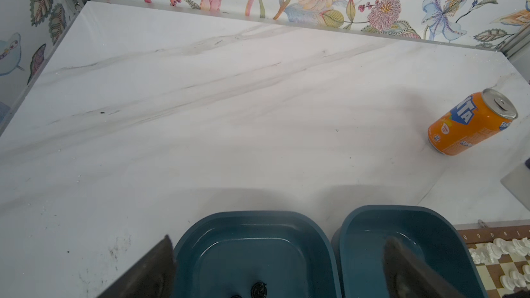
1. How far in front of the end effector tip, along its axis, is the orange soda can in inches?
Ignoring sideways offset, the orange soda can is ahead of the fingertips along the gripper's axis by 9.3 in.
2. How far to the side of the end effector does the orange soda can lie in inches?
The lateral offset of the orange soda can from the gripper fingertips is 12.4 in to the right.
